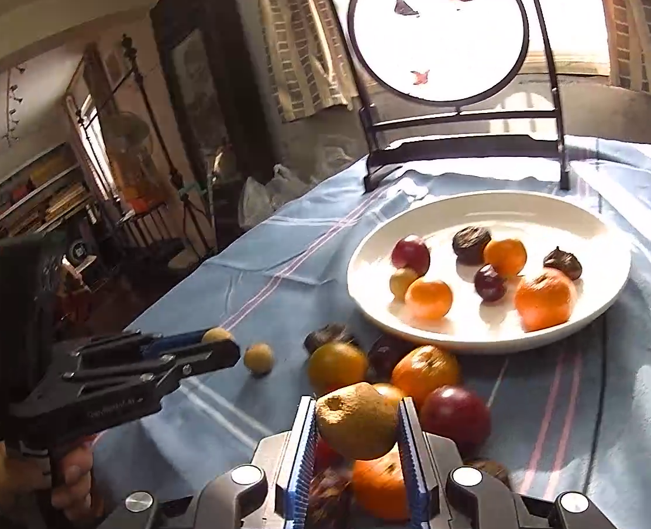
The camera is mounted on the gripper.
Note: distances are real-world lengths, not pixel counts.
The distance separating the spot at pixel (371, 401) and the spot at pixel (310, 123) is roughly 5.2 feet.
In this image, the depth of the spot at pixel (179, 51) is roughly 5.3 feet.
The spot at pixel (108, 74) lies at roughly 7.8 feet from the camera.
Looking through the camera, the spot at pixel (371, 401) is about 0.4 feet away.
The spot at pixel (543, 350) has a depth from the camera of 0.7 feet.
